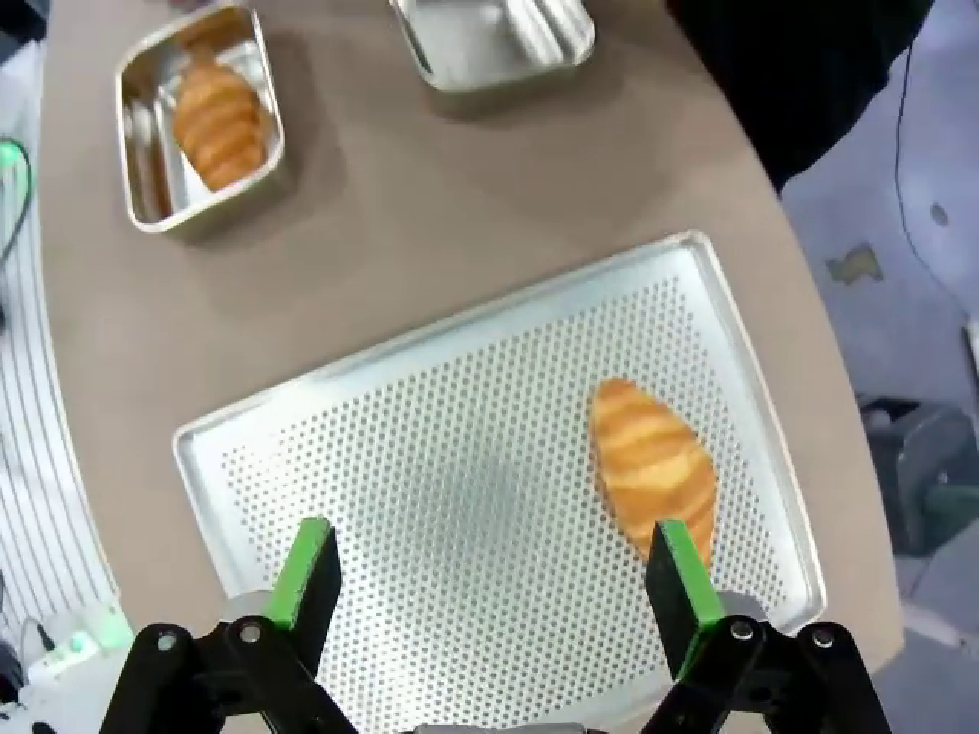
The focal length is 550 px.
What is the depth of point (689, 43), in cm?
39.3
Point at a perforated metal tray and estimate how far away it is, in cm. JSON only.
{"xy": [494, 610], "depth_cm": 35.2}
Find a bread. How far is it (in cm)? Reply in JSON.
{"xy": [658, 474], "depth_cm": 31.2}
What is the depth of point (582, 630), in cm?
35.1
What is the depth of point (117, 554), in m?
0.352
